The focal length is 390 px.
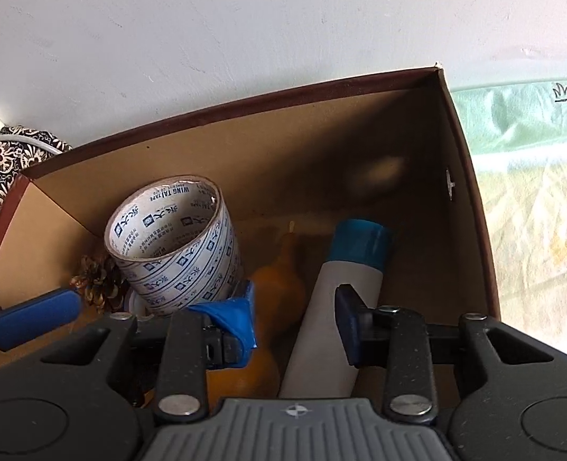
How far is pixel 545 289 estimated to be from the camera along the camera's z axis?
198 mm

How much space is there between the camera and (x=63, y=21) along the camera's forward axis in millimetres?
237

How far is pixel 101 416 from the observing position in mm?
54

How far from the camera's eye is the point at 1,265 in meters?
0.249

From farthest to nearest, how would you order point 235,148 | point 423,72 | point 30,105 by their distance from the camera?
1. point 30,105
2. point 235,148
3. point 423,72

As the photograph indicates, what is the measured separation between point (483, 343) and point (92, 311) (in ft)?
0.985

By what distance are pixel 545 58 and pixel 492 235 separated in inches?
5.14

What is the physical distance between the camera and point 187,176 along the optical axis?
0.266m

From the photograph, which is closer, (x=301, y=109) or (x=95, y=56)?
(x=301, y=109)

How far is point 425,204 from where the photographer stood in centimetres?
25.5

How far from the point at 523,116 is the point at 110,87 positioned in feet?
1.043

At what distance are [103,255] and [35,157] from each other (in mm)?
134

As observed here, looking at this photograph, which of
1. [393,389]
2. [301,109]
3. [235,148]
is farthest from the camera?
[235,148]

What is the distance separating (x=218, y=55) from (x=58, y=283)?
0.233m

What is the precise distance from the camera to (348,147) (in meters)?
0.229

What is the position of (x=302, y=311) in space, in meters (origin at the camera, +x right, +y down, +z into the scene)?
(0.011, 0.049, 0.233)

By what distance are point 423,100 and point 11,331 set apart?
235 mm

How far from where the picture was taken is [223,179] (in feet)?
0.872

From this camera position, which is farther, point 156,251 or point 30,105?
point 30,105

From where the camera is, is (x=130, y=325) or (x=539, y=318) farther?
(x=539, y=318)

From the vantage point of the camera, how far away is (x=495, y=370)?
2.52 inches

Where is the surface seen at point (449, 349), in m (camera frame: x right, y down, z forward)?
(0.039, 0.029, 0.085)

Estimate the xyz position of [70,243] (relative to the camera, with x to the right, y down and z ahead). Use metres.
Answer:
(-0.193, 0.016, 0.320)
